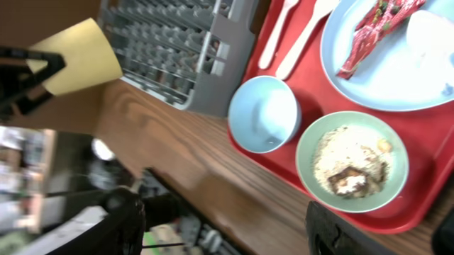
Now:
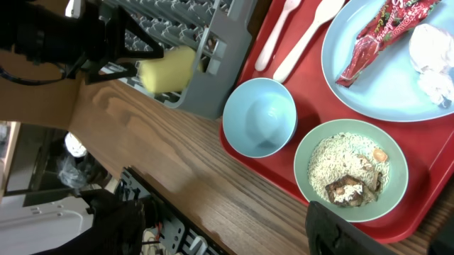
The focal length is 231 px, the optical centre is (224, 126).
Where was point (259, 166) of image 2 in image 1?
[265, 160]
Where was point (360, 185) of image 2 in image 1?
[362, 176]
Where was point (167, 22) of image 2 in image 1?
[176, 28]
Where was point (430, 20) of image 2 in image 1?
[429, 5]
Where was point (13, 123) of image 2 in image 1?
[50, 131]
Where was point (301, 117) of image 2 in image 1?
[304, 111]
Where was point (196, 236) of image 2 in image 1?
[211, 230]
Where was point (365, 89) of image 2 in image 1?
[366, 80]
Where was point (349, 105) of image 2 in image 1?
[350, 97]
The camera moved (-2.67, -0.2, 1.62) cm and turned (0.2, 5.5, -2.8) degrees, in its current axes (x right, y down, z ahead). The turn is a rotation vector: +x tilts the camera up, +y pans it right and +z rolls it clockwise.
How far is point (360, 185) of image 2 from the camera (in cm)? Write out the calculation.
In image 1: (362, 176)
Lens distortion: small
Without the rotation = (362, 176) rotated by (-0.2, -5.5, 2.8) degrees = (331, 180)
Disparity in x = 331 - 360 = -29 px
Pixels from centre = 331 - 224 = 107 px
Depth = (focal length × move right - pixels from centre × move ahead) / disparity = (231 × (-2.67) - 107 × 1.62) / (-29) = (-616.77 - 173.34) / (-29) = -790.11 / (-29) = 27.2 cm
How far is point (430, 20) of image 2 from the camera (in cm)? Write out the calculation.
In image 1: (429, 5)
Lens distortion: small
Without the rotation = (429, 5) rotated by (-0.2, -5.5, 2.8) degrees = (397, 24)
Disparity in x = 397 - 430 = -33 px
Pixels from centre = 397 - 224 = 173 px
Depth = (focal length × move right - pixels from centre × move ahead) / disparity = (231 × (-2.67) - 173 × 1.62) / (-33) = (-616.77 - 280.26) / (-33) = -897.03 / (-33) = 27.2 cm
